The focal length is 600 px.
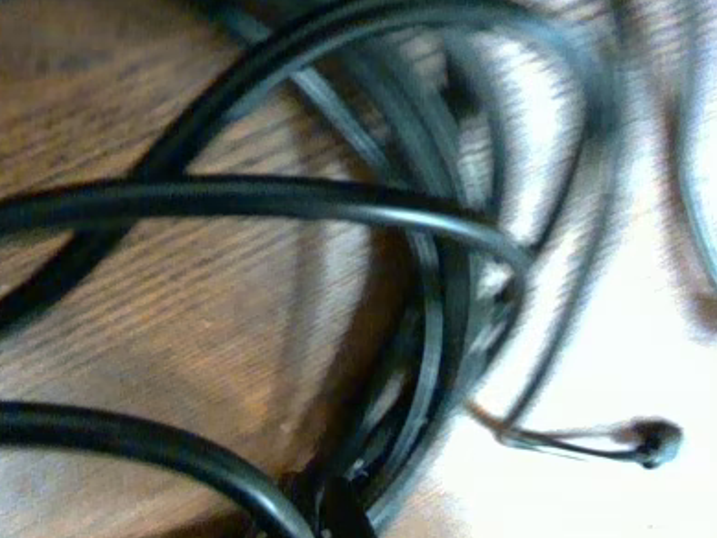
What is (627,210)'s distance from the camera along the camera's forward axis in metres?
0.11

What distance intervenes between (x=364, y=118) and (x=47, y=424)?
0.05 meters

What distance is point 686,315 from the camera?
0.15 metres

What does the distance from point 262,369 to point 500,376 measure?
0.178 ft

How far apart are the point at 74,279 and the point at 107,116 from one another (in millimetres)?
19

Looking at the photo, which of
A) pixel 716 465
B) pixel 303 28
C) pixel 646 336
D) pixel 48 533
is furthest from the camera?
pixel 716 465

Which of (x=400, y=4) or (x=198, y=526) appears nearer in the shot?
(x=400, y=4)

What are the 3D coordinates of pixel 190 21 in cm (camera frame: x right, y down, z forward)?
(-1.7, -2.6, 6.2)

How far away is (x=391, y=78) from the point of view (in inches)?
2.93

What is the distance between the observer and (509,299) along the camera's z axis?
104 mm

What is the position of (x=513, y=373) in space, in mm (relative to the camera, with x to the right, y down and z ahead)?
(31, 21, 124)

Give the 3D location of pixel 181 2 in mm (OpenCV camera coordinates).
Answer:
(-18, -27, 61)

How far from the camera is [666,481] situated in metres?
0.20

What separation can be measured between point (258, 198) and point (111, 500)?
2.20 inches

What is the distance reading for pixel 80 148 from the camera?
6.2 cm

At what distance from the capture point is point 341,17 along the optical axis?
0.07 meters

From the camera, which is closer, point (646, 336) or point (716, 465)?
point (646, 336)

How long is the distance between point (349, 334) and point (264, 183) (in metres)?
0.04

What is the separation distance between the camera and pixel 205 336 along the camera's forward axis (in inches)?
3.24

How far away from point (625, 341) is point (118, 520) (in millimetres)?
113

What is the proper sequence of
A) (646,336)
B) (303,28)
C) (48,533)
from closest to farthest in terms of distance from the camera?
(303,28), (48,533), (646,336)

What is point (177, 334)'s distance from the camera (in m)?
0.08

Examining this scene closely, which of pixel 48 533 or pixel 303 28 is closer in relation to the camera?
pixel 303 28
